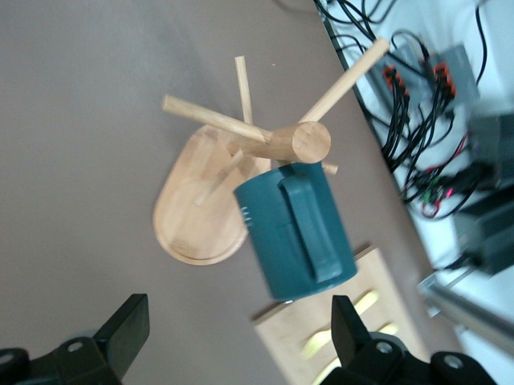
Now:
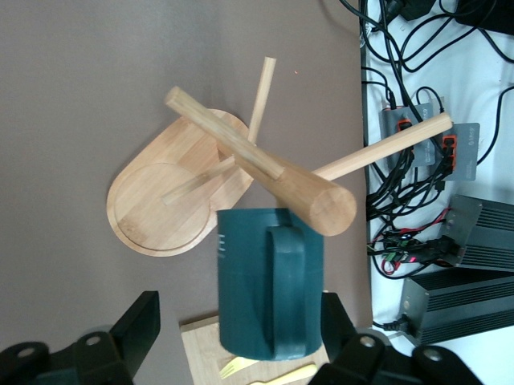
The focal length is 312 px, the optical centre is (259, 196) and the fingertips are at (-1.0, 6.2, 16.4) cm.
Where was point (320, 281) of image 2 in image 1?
[336, 211]
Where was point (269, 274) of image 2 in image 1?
[293, 217]
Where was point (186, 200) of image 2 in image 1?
[219, 206]
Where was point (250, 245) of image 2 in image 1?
[270, 204]
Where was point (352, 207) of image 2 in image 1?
[325, 134]
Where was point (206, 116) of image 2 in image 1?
[194, 109]
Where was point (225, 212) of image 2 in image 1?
[240, 187]
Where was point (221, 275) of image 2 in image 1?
[255, 241]
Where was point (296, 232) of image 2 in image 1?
[302, 176]
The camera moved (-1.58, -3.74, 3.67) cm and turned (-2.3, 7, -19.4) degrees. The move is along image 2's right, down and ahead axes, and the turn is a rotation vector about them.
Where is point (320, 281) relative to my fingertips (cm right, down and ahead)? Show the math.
Match in image 1: (336, 211)
Lens distortion: small
Corrected for the turn = (336, 211) rotated by (2.3, -7, 19.4) degrees = (290, 216)
Disparity in y = 216 − 281 = -65 px
Pixels from centre = 216 − 196 = 20 px
Depth = (focal length × move down − pixels from centre × move ahead) / disparity = (312 × (-3.74) − 20 × 3.67) / (-65) = (-1166.88 − 73.4) / (-65) = -1240.28 / (-65) = 19.1 cm
Right of the camera = (x − centre x) × depth / focal length = (320 − 259) × 19.1 / 312 = 3.7 cm
Down from the camera = (y − centre y) × depth / focal length = (281 − 196) × 19.1 / 312 = 5.2 cm
Offset = (right, down, depth) − fingertips = (3.7, 5.2, 19.1) − (-1.0, 6.2, 16.4) = (4.7, -1.0, 2.7) cm
Would the fingertips close on that exact spot? no
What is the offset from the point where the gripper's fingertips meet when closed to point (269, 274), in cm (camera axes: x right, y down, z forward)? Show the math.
Match in image 1: (293, 217)
Lens distortion: small
Corrected for the turn = (293, 217) rotated by (2.3, -7, 19.4) degrees = (249, 208)
Disparity in y = 208 − 274 = -66 px
Pixels from centre = 208 − 196 = 12 px
Depth = (focal length × move down − pixels from centre × move ahead) / disparity = (312 × (-3.74) − 12 × 3.67) / (-66) = (-1166.88 − 44.04) / (-66) = -1210.92 / (-66) = 18.3 cm
Right of the camera = (x − centre x) × depth / focal length = (269 − 259) × 18.3 / 312 = 0.6 cm
Down from the camera = (y − centre y) × depth / focal length = (274 − 196) × 18.3 / 312 = 4.6 cm
Offset = (right, down, depth) − fingertips = (0.6, 4.6, 18.3) − (-1.0, 6.2, 16.4) = (1.6, -1.6, 1.9) cm
Would the fingertips close on that exact spot? no
